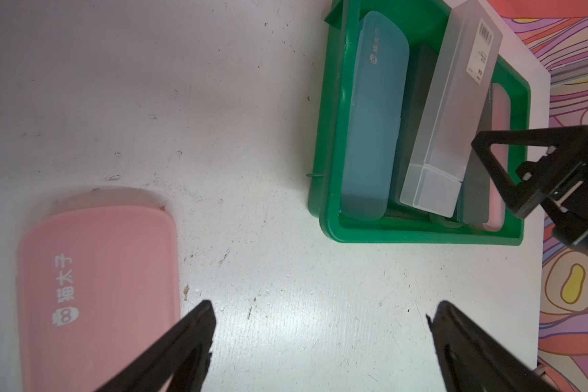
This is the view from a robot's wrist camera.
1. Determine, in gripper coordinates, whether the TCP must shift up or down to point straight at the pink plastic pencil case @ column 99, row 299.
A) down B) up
A
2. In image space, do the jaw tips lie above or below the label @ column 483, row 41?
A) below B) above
A
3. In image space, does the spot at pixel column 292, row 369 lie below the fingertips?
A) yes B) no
A
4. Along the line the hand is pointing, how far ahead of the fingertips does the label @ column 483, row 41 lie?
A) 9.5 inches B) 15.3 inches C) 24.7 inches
A
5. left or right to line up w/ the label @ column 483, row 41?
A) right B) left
A
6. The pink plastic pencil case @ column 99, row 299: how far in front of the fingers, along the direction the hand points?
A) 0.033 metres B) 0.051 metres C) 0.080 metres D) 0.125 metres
A
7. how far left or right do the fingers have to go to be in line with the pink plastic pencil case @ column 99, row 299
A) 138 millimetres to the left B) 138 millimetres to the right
A
